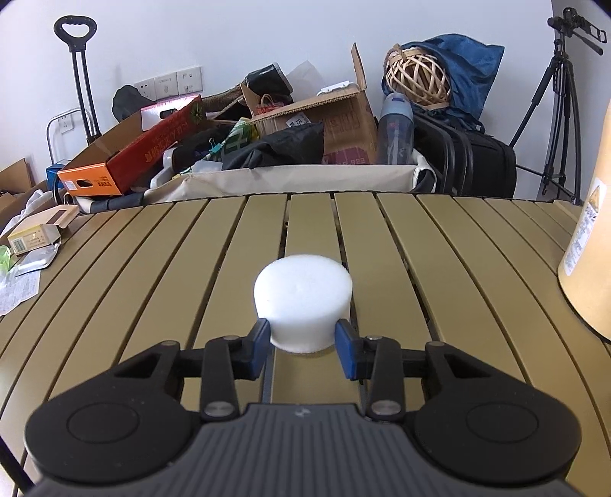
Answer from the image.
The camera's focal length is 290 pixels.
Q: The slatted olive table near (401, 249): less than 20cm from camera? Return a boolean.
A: false
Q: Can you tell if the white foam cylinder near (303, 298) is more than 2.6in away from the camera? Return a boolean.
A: true
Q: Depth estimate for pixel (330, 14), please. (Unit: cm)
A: 63.8
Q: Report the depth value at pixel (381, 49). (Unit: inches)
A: 27.4
